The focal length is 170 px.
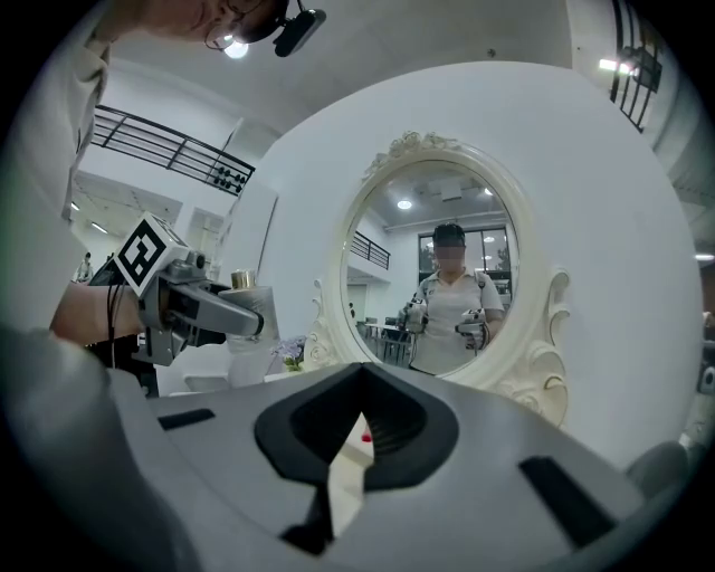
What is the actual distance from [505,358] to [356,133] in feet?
3.188

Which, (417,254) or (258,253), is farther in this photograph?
(258,253)

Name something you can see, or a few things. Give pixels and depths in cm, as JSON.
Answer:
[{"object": "held bottle", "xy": [248, 301], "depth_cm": 15.3}]

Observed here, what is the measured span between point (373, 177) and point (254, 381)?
98.2cm

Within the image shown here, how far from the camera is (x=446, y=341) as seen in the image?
1.051 feet

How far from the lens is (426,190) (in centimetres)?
41.1

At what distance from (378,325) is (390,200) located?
0.365m

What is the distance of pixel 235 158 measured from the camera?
9.188ft

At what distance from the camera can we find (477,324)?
28.9 centimetres

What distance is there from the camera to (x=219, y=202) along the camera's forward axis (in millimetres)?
2755

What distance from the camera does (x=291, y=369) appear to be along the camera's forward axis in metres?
0.529

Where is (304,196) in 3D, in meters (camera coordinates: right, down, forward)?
(-0.301, -0.463, 0.830)

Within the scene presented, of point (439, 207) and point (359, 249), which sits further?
point (359, 249)

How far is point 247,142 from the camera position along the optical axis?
3.033 metres

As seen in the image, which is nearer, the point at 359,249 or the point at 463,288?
the point at 463,288

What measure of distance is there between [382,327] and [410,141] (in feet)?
1.726

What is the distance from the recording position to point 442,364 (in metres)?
0.308

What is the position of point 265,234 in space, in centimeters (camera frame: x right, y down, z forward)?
(-69.3, -34.9, 111.5)
